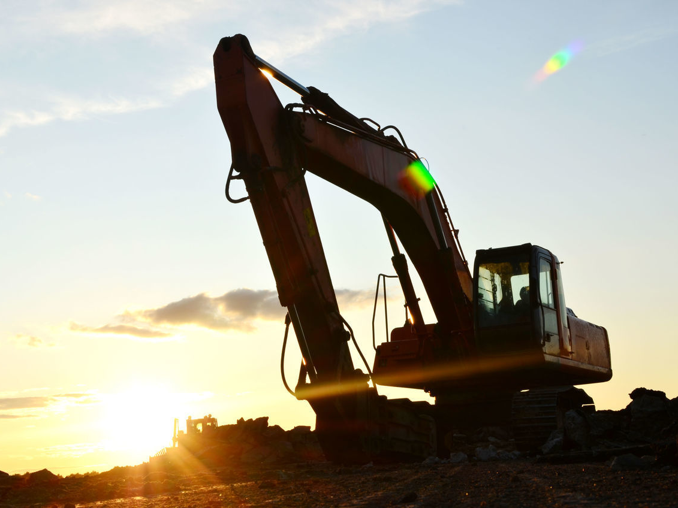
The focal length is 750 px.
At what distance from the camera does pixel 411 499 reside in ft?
22.4

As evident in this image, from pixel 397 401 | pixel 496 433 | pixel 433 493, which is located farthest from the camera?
pixel 496 433

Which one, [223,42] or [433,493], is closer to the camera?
[433,493]

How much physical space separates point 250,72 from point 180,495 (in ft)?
17.0

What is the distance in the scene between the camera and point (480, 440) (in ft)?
56.5

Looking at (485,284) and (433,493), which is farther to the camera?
(485,284)

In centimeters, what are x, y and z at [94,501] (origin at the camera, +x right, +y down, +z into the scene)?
(-308, 311, 934)

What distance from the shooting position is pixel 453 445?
49.0 feet

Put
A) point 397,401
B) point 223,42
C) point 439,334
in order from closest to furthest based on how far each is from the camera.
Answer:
point 223,42
point 397,401
point 439,334

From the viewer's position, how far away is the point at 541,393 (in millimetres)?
13263

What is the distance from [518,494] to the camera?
684 cm

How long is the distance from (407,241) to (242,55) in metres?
4.60

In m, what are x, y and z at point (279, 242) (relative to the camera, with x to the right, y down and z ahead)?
(-0.73, -0.14, 9.11)

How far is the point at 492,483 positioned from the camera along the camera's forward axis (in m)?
8.06

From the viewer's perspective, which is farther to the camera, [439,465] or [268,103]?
[439,465]

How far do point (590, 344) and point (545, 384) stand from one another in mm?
1578

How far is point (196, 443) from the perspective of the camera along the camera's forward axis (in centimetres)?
2038

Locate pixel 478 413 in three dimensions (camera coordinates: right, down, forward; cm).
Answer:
(260, 298, 1393)

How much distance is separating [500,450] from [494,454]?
2.38m

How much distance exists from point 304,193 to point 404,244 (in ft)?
10.4

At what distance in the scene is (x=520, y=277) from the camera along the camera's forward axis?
12.3 meters

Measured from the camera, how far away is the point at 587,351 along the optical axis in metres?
14.3

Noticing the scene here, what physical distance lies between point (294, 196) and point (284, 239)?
59cm
